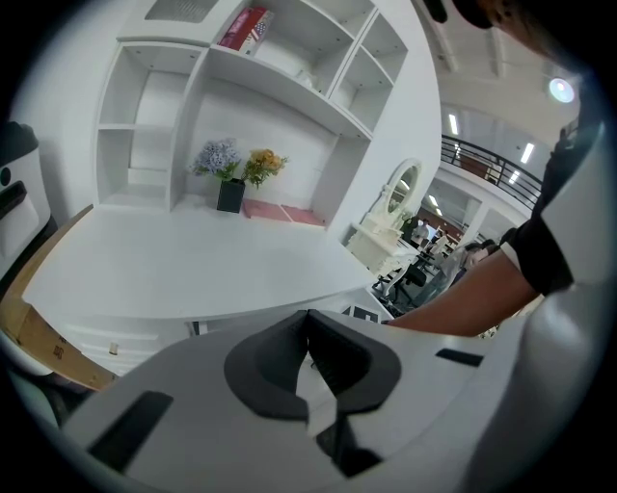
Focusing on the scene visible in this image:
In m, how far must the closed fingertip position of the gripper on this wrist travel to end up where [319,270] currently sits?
0.342

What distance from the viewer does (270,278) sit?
13.16 inches

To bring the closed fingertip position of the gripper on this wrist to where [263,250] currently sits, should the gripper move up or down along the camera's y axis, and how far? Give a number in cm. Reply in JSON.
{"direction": "up", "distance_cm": 3.4}

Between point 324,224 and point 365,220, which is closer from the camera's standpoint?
point 324,224

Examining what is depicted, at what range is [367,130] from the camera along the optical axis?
0.517 m

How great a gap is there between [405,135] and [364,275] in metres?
1.308

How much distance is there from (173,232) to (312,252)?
0.441 meters

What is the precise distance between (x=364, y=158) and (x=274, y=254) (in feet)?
2.006

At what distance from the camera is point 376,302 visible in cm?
51.0

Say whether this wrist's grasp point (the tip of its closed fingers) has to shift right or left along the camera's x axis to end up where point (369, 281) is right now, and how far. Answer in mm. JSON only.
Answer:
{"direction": "right", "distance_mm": 227}

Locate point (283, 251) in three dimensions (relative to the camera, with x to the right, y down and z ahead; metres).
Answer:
(-0.072, 0.024, 0.455)

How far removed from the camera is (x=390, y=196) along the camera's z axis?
134.7cm

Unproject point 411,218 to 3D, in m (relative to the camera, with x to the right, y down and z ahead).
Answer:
(1.502, -0.375, 1.810)

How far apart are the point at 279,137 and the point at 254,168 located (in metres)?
0.262

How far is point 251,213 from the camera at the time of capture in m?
0.569

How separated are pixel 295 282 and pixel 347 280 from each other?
19.1cm

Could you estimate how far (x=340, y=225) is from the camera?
1210 millimetres

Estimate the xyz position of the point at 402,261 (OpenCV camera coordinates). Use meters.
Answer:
(0.945, 0.172, 1.277)

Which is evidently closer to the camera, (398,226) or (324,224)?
(324,224)

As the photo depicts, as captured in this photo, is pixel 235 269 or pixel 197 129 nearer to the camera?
pixel 235 269

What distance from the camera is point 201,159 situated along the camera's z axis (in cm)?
33.2

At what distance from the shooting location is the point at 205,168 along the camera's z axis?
1.126 ft

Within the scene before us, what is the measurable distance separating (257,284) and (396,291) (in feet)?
7.280

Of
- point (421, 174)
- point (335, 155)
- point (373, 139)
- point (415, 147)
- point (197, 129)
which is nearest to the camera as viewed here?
point (197, 129)

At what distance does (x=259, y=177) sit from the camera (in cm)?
52.2

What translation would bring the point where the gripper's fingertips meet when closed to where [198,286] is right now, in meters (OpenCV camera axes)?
(-0.214, 0.028, 0.123)

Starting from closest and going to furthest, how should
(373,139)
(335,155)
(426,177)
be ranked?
1. (373,139)
2. (335,155)
3. (426,177)
